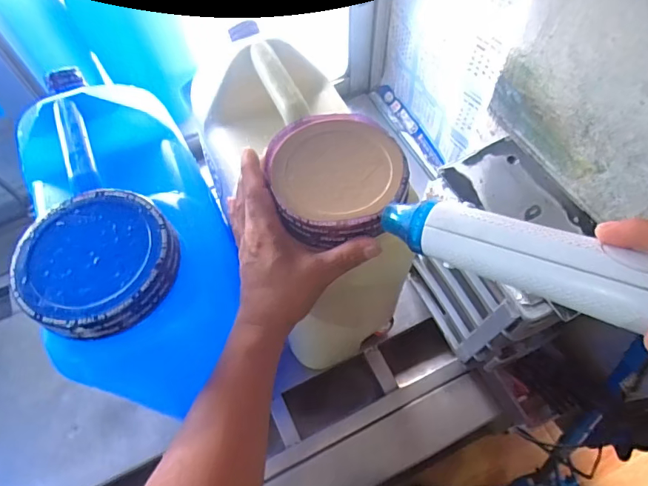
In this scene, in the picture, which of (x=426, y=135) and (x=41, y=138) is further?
(x=426, y=135)

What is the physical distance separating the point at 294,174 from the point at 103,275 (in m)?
0.170

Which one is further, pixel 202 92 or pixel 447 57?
pixel 447 57

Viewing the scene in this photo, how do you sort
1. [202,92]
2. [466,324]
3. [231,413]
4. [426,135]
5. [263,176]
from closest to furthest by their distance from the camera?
[231,413], [263,176], [202,92], [466,324], [426,135]

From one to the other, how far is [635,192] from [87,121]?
575 millimetres

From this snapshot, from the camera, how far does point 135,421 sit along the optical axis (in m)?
0.722

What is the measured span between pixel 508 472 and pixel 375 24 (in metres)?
1.153

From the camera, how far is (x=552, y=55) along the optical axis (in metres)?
0.509

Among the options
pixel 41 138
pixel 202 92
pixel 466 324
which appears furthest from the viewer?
pixel 466 324

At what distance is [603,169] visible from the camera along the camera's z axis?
51.4cm

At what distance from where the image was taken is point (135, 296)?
12.76 inches

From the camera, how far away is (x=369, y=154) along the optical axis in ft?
1.302

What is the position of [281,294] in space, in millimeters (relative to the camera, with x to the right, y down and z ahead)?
(-34, 42, 364)

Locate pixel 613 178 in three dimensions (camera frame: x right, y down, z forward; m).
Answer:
(0.326, -0.073, 0.508)

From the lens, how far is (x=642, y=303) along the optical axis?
0.785 feet

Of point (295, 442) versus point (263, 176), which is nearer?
point (263, 176)

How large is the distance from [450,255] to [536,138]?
0.375 m

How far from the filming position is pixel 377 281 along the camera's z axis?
2.159 ft

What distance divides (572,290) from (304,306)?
19.4 cm

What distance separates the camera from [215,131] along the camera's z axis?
0.519m

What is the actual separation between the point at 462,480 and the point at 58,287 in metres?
1.187

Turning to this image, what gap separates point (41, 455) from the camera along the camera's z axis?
2.283 feet

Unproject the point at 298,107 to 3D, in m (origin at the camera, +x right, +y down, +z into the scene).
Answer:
(-0.025, -0.129, 0.431)
